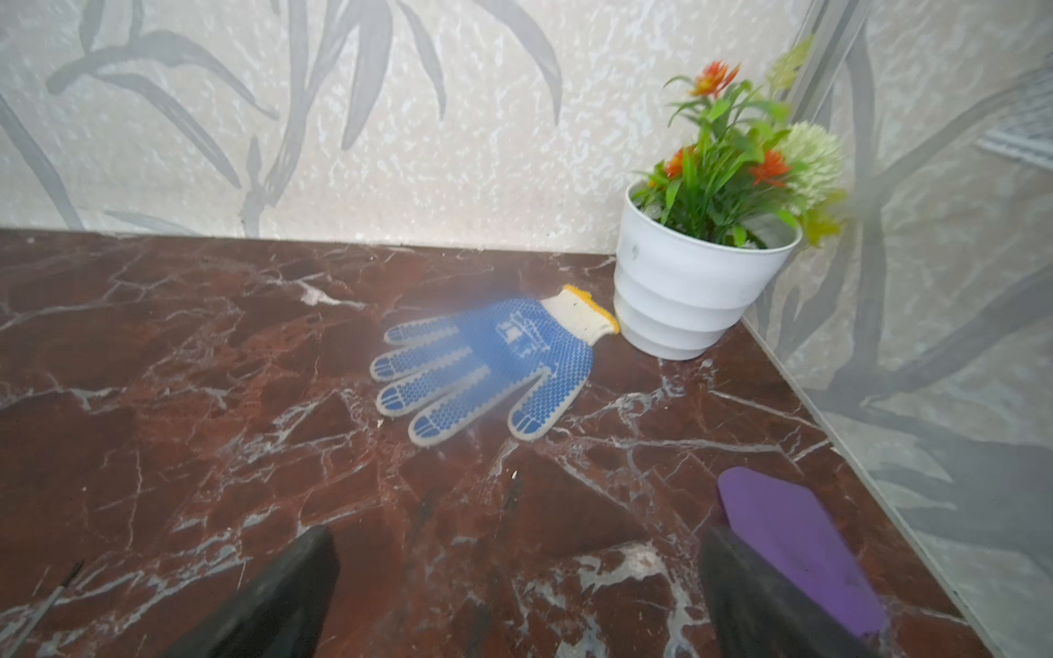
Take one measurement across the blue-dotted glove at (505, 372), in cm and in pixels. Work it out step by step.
Physical span ≈ 17.8 cm
Edge pixels: (377, 403), (591, 353)
Span in pixels = √((591 - 377)² + (403 - 353)²) = 220 px
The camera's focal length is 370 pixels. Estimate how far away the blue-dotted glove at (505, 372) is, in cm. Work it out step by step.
Distance = focal length × physical span / span in pixels = 370 × 17.8 / 220 = 29.9 cm
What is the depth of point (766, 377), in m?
0.33
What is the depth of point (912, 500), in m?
0.28
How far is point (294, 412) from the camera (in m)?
0.27
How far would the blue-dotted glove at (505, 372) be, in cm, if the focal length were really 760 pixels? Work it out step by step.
Distance = focal length × physical span / span in pixels = 760 × 17.8 / 220 = 61.5 cm
